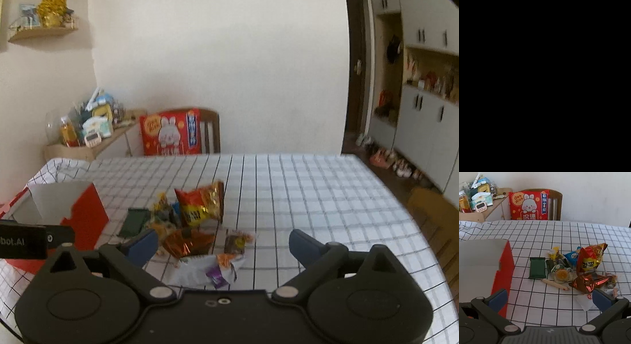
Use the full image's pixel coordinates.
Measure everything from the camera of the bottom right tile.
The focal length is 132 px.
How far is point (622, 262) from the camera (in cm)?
44.1
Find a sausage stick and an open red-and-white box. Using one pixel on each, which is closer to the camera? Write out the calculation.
Sausage stick: at (555, 284), depth ≈ 36.7 cm
Open red-and-white box: at (469, 266), depth ≈ 42.0 cm
Compare the depths: 36.7 < 42.0
Closer to the camera: sausage stick
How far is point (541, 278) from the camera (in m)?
0.39
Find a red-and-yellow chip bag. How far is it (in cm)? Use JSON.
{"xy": [590, 258], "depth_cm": 34.4}
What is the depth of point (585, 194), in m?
1.10
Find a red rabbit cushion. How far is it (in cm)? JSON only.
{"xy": [529, 205], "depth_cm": 104.3}
